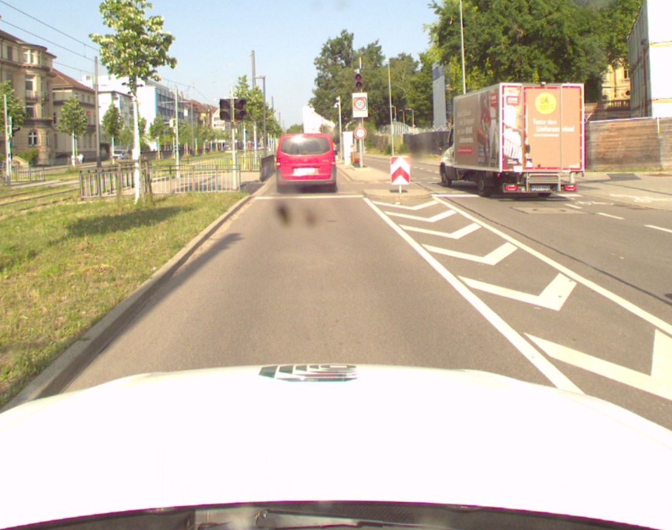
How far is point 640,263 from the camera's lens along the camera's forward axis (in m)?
7.64

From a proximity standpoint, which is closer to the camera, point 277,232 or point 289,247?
point 289,247

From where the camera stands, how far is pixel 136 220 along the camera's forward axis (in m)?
11.5

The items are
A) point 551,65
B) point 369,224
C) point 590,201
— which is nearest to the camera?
point 369,224

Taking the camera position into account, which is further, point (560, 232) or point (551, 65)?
point (551, 65)

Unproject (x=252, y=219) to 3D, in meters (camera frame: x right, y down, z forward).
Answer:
(-1.74, -0.94, 12.14)

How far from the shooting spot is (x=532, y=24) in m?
40.9

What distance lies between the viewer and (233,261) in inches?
307

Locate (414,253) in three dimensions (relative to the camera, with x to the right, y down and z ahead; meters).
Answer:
(1.06, -0.20, 8.40)

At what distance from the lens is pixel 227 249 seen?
8.59 m

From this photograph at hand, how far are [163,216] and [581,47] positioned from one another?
39672 millimetres

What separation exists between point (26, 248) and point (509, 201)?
11498 millimetres

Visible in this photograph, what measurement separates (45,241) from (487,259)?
6664 mm

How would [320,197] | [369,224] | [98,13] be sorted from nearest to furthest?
[369,224]
[98,13]
[320,197]

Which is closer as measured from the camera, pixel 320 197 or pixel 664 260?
pixel 664 260

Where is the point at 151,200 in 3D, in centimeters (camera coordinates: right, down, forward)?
(-464, -159, 1461)

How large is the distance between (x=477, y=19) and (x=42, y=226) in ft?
141

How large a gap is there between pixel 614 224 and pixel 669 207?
362 cm

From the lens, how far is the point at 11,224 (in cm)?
1273

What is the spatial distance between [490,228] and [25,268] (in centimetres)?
730

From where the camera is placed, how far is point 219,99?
19.3 m

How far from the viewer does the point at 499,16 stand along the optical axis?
1615 inches

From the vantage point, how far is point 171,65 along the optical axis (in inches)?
565
